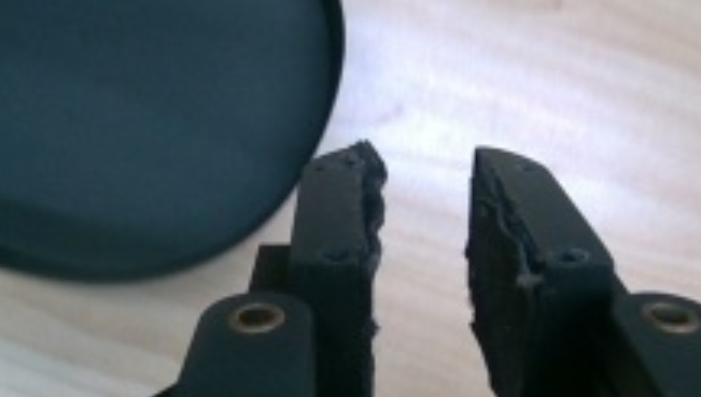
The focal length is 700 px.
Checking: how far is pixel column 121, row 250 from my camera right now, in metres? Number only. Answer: 0.249
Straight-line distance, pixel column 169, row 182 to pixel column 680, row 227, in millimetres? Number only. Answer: 200
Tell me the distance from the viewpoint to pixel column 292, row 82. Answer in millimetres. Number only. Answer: 256
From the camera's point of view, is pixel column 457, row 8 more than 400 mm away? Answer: no
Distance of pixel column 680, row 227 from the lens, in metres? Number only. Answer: 0.280
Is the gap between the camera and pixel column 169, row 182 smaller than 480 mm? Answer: yes
